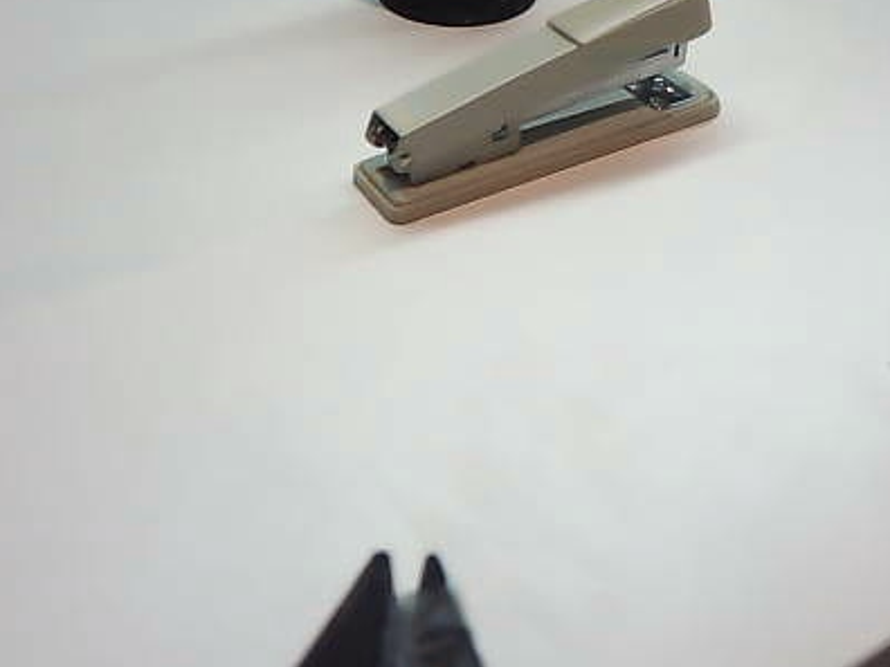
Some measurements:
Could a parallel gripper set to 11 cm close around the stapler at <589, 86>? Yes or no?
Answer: yes
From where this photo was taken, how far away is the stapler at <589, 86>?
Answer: 39.4 cm
